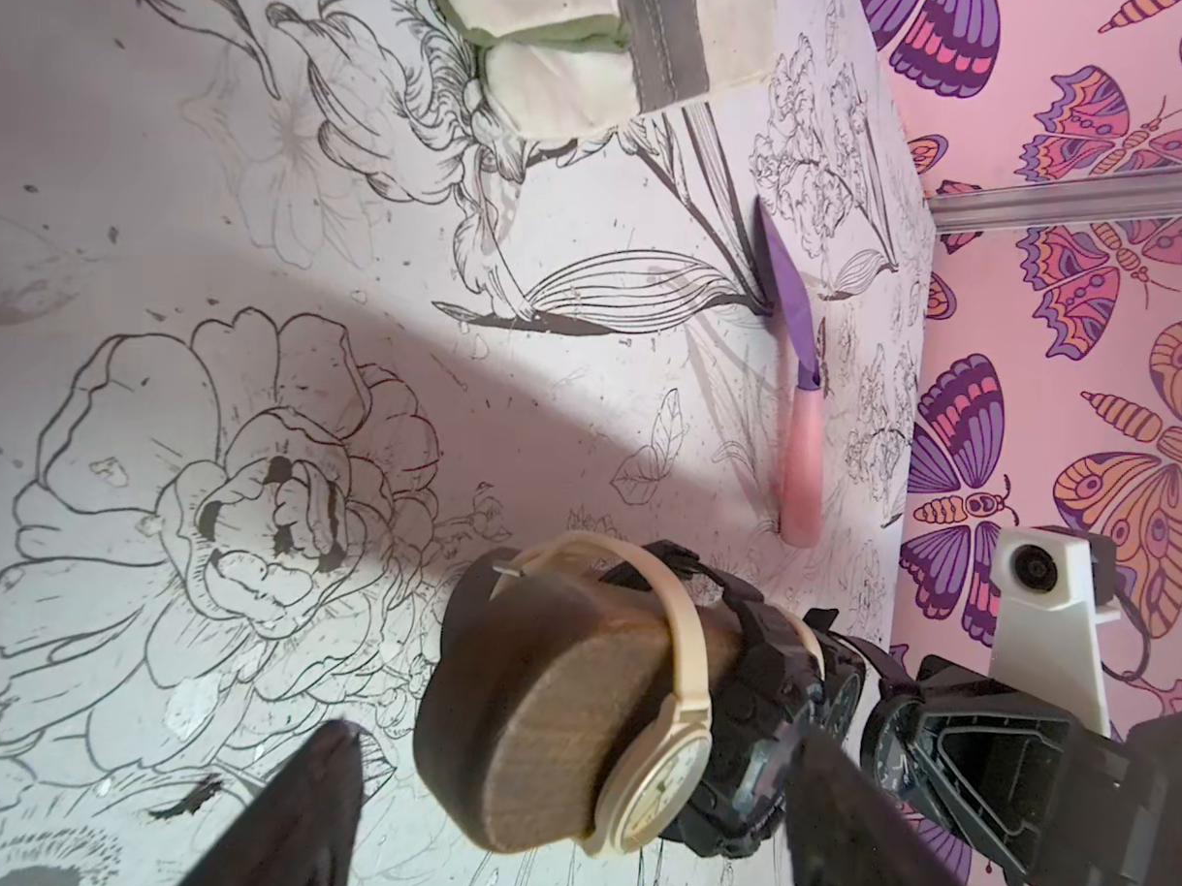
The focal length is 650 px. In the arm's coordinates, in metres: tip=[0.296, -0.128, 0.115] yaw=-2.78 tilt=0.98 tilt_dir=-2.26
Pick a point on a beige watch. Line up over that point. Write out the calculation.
Beige watch: pixel (659, 778)
Going straight down, the gripper lands at: (234, 602)
Gap right in the image ≈ 0.047 m
Gap up in the image ≈ -0.031 m
Image right, in the arm's axes = (cos(yaw), sin(yaw)) = (cos(-2.78), sin(-2.78)) = (-0.935, -0.354)
Image up, in the arm's axes = (-sin(yaw), cos(yaw)) = (0.354, -0.935)
Move = gap right · image right + gap up · image up = 0.047 · (-0.935, -0.354) + (-0.031) · (0.354, -0.935) = (-0.055, 0.012) m
Target = tip + move = (0.296, -0.128) + (-0.055, 0.012) = (0.241, -0.116) m
Distance to move = √((-0.055)² + 0.012²) = 0.056 m
Lined up before moving (within 0.02 m)? 0.056 ≥ 0.02, so no
